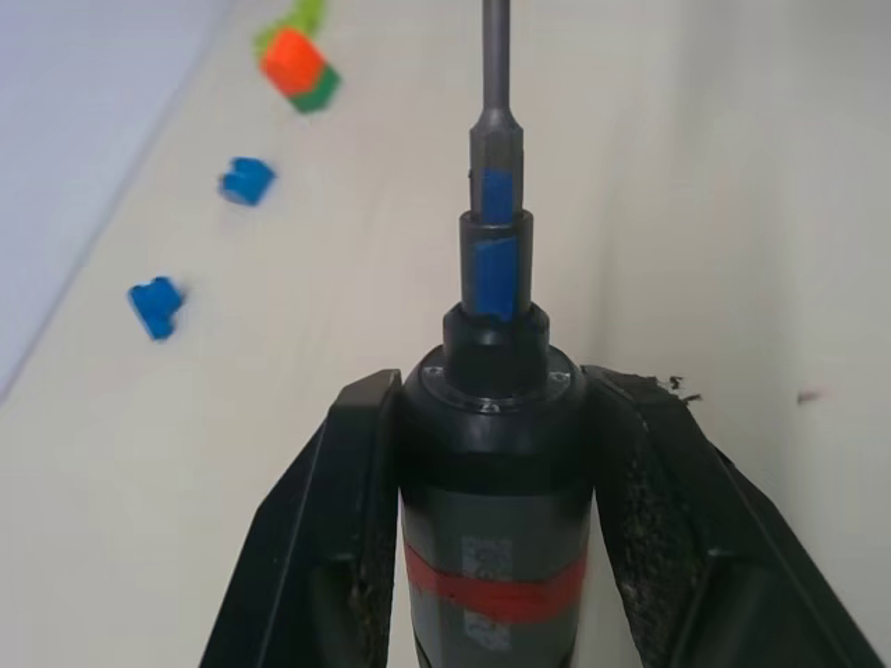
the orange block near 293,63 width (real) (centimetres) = 4.6
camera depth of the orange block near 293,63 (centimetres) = 39.3
